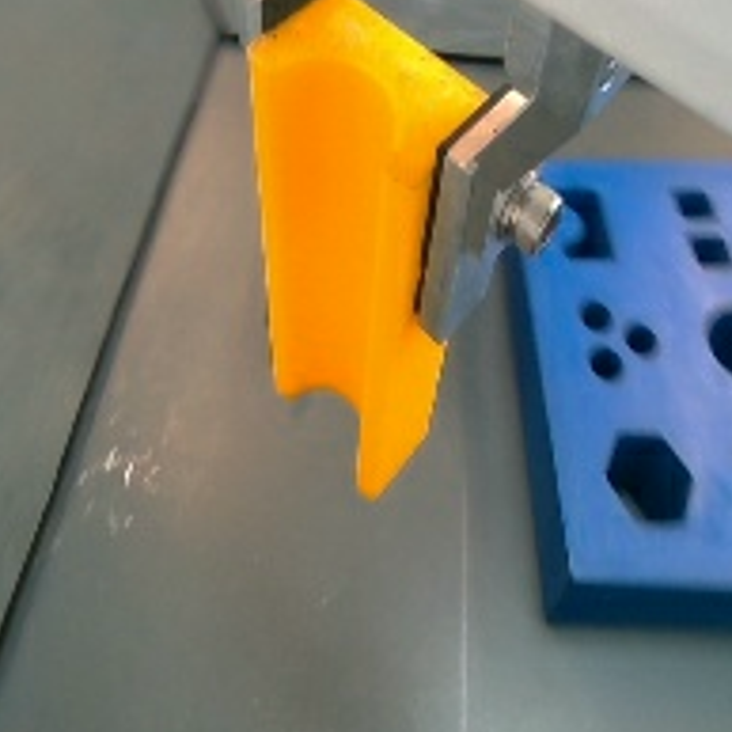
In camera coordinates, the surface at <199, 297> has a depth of 43 centimetres.
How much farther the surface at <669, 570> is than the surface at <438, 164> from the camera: 18 centimetres.
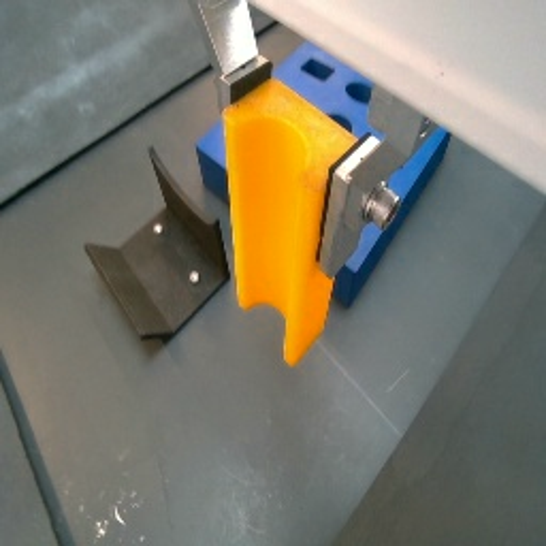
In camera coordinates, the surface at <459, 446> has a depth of 24 centimetres.
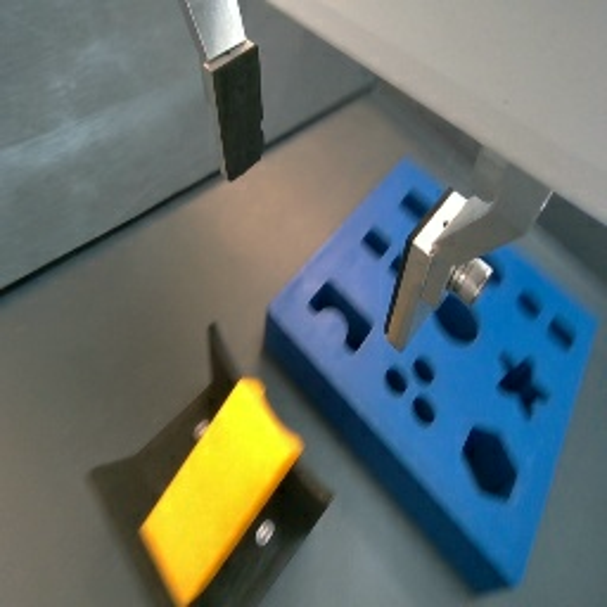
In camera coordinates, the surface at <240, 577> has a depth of 25 centimetres.
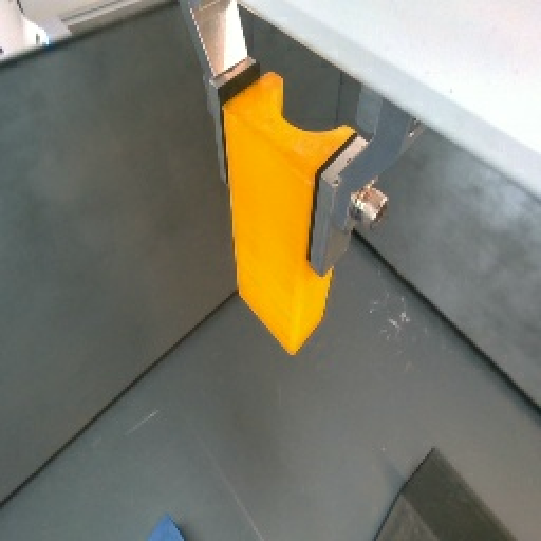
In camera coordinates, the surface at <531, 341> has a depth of 32 centimetres.
